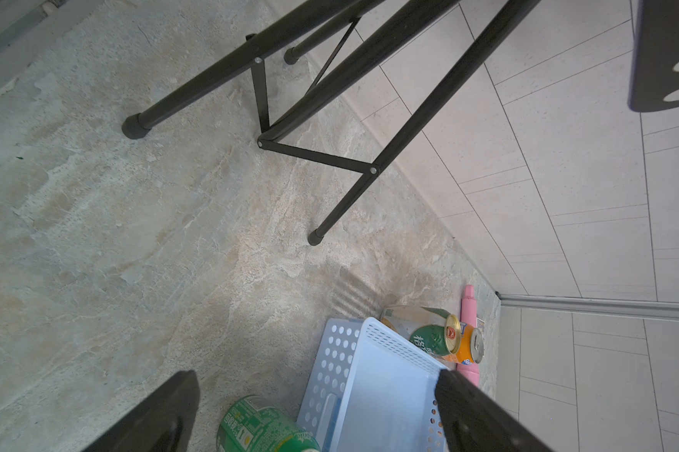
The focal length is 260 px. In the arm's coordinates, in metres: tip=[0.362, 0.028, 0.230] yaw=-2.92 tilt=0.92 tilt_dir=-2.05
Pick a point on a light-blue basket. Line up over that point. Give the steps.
Light-blue basket: pixel (334, 362)
Going straight down, the gripper lands at: (177, 320)
Offset right in the image ~ 0.162 m
Offset up in the image ~ -0.054 m
Image right, in the arm's axes = (cos(yaw), sin(yaw)) = (cos(-2.92), sin(-2.92)) = (-0.976, -0.220)
Image up, in the arm's axes = (-sin(yaw), cos(yaw)) = (0.220, -0.976)
Move = offset right * image right + offset up * image up = 0.162 * (-0.976, -0.220) + (-0.054) * (0.220, -0.976) = (-0.170, 0.017) m
Target = tip + move = (0.362, 0.028) + (-0.170, 0.017) = (0.192, 0.045) m
Distance to move = sqrt((-0.170)**2 + 0.017**2) = 0.171 m
Lined up to begin with (within 0.02 m)? 0.171 >= 0.02, so no
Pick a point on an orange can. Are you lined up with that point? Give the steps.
Orange can: pixel (466, 350)
Going straight down, the gripper lands at: (177, 320)
Offset right in the image ~ 0.409 m
Offset up in the image ~ -0.068 m
Image right, in the arm's axes = (cos(yaw), sin(yaw)) = (cos(-2.92), sin(-2.92)) = (-0.976, -0.220)
Image up, in the arm's axes = (-sin(yaw), cos(yaw)) = (0.220, -0.976)
Move = offset right * image right + offset up * image up = 0.409 * (-0.976, -0.220) + (-0.068) * (0.220, -0.976) = (-0.414, -0.024) m
Target = tip + move = (0.362, 0.028) + (-0.414, -0.024) = (-0.052, 0.004) m
Distance to move = sqrt((-0.414)**2 + (-0.024)**2) = 0.415 m
Lined up (within 0.02 m)? 0.415 >= 0.02, so no
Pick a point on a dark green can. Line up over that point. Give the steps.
Dark green can: pixel (428, 329)
Going straight down, the gripper lands at: (177, 320)
Offset right in the image ~ 0.318 m
Offset up in the image ~ -0.031 m
Image right, in the arm's axes = (cos(yaw), sin(yaw)) = (cos(-2.92), sin(-2.92)) = (-0.976, -0.220)
Image up, in the arm's axes = (-sin(yaw), cos(yaw)) = (0.220, -0.976)
Move = offset right * image right + offset up * image up = 0.318 * (-0.976, -0.220) + (-0.031) * (0.220, -0.976) = (-0.317, -0.040) m
Target = tip + move = (0.362, 0.028) + (-0.317, -0.040) = (0.045, -0.012) m
Distance to move = sqrt((-0.317)**2 + (-0.040)**2) = 0.320 m
Lined up to begin with (within 0.02 m)? 0.320 >= 0.02, so no
